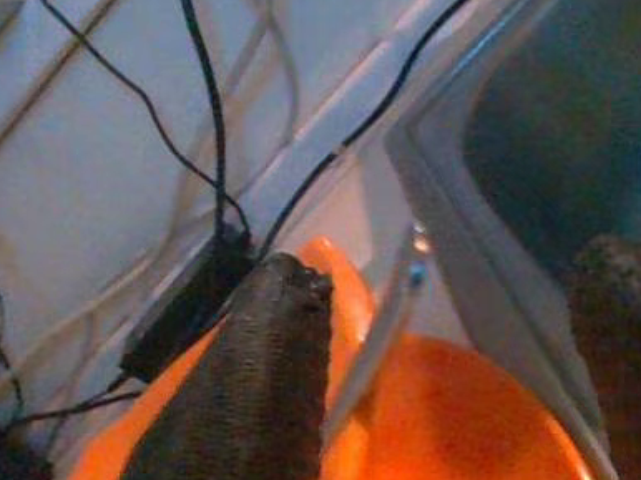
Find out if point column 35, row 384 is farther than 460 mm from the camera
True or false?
True
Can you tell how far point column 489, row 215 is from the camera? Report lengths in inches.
Approximately 11.9 in.
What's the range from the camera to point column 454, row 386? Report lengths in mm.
Approximately 204 mm.
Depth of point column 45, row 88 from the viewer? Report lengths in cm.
The depth is 49.5 cm.
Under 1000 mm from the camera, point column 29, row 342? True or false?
True
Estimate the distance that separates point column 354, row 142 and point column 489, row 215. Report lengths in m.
It's about 0.219 m.
